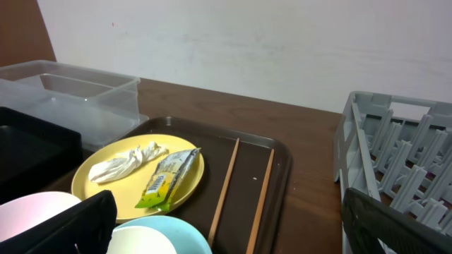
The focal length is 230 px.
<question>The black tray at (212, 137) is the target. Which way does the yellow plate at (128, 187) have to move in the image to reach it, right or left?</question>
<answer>right</answer>
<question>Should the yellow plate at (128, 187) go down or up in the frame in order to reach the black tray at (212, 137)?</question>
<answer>up</answer>
